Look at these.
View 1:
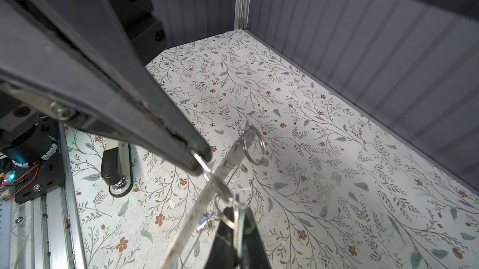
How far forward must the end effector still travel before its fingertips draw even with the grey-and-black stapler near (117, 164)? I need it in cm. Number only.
19.8

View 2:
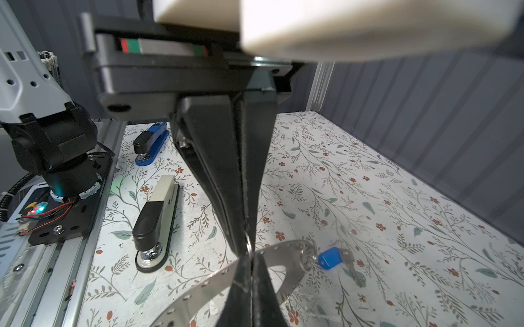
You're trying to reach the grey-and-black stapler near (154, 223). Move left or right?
left

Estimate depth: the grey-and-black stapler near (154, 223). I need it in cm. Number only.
24.4

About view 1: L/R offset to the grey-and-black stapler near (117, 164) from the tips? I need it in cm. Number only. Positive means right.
-22.1

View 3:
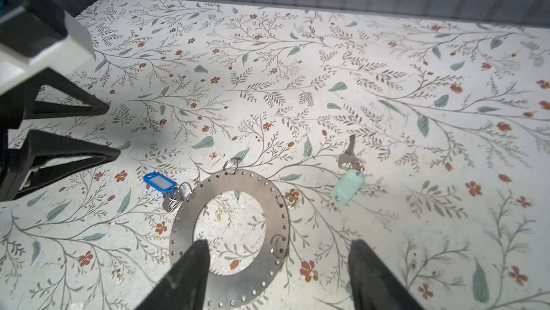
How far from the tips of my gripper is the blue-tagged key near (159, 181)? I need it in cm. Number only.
26.1

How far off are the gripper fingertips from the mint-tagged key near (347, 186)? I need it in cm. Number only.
19.9

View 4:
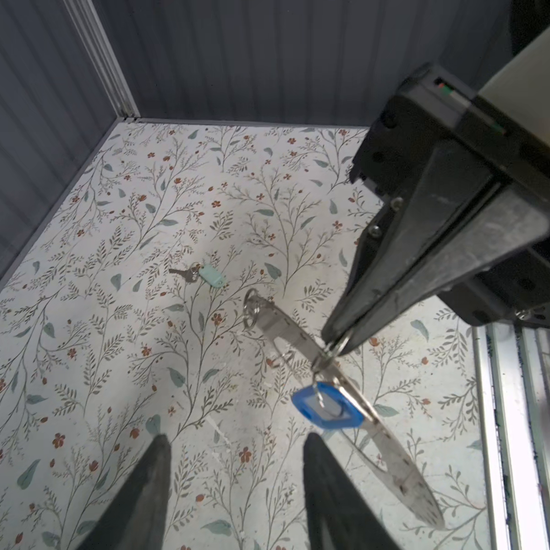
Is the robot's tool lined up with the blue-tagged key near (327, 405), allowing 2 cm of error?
No

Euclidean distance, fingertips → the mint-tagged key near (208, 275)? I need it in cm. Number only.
38.6

